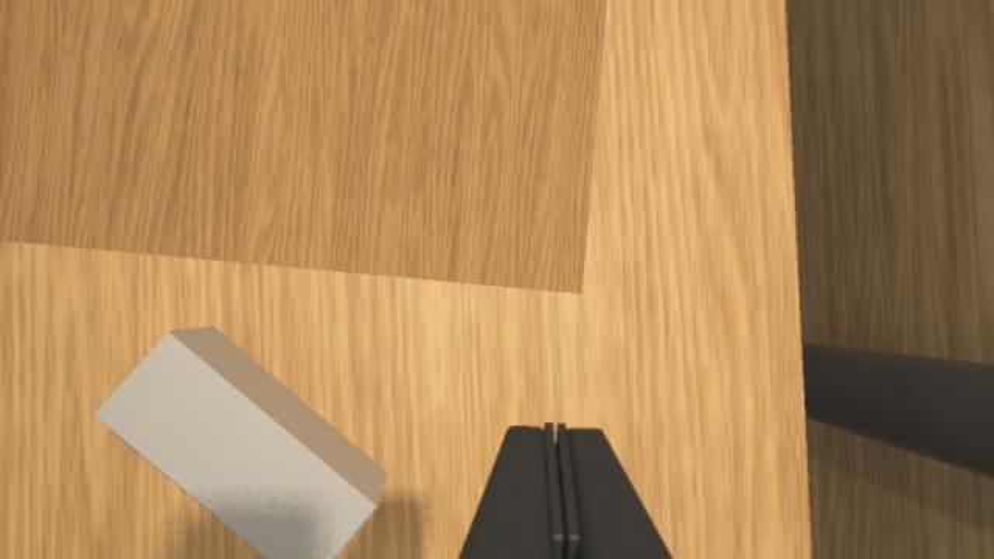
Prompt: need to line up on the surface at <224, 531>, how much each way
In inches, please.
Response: Left: 6.4in; down: 7.2in.

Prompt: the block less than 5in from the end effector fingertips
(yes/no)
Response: No.

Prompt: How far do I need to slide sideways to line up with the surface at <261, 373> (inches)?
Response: Left: 5.6in.

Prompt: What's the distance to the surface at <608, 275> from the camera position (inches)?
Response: About 15.6in.

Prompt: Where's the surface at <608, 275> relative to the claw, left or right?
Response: Right.

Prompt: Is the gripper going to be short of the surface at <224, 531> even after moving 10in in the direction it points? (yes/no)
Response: No.

